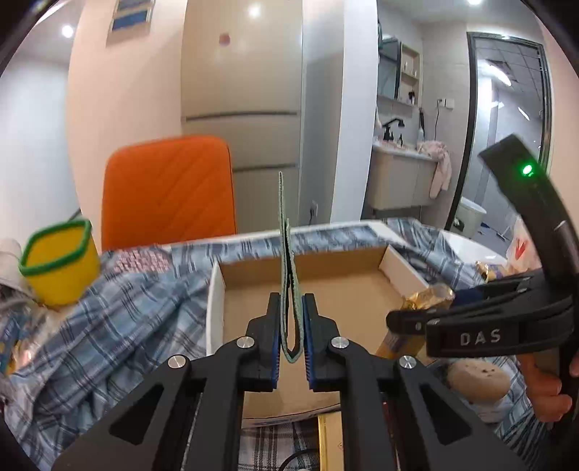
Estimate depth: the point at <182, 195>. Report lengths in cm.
About 41.6 centimetres from the camera.
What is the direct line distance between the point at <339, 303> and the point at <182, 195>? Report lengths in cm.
roughly 36.3 centimetres
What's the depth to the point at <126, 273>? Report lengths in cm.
24.0 centimetres.
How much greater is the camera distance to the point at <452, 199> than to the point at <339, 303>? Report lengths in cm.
By about 127.7 centimetres.
